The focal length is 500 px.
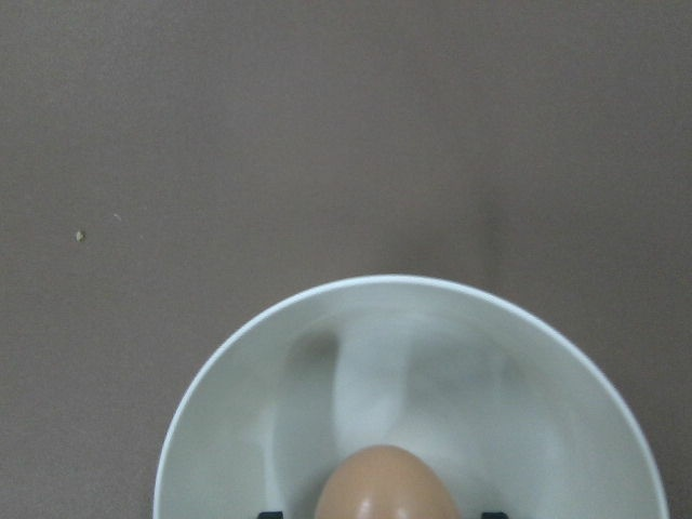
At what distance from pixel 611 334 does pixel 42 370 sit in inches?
7.73

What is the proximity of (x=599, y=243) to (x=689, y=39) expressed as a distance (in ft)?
0.223

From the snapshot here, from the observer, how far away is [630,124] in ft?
0.508

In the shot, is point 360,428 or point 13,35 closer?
point 360,428

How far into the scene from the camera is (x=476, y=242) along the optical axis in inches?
6.35

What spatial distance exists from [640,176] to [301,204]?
0.107 meters

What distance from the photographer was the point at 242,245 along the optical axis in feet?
0.569

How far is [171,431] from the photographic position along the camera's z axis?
0.452ft

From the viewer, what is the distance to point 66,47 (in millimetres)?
184

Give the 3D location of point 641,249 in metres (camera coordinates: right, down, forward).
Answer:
(0.090, -0.004, 0.154)

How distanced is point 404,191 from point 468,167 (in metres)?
0.022

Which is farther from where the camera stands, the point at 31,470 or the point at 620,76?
the point at 31,470

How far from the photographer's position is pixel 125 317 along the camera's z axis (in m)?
0.180

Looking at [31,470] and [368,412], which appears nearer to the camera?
[368,412]

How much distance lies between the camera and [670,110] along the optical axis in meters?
0.153

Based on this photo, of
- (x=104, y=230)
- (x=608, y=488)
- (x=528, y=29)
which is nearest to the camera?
(x=608, y=488)

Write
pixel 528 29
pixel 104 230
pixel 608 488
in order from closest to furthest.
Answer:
pixel 608 488 → pixel 528 29 → pixel 104 230

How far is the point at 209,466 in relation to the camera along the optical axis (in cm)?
15.0

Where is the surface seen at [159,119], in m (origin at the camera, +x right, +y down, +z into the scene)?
(-0.066, -0.051, 0.178)

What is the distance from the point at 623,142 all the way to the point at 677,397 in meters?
0.080

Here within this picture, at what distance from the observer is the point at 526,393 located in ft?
0.504

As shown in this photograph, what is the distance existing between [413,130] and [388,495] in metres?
0.112

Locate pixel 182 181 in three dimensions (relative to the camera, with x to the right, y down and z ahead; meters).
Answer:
(-0.058, -0.029, 0.177)
